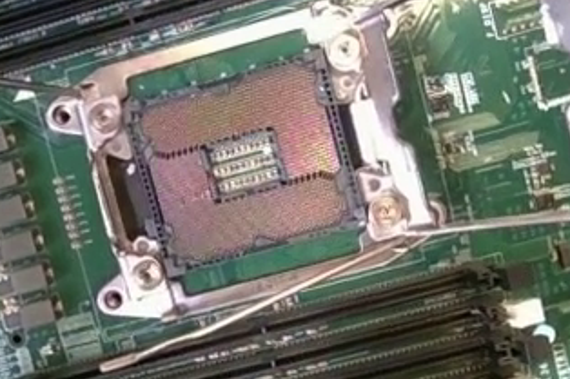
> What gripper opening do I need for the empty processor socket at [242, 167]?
2.6 inches
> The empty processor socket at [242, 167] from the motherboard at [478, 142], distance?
2.6 inches
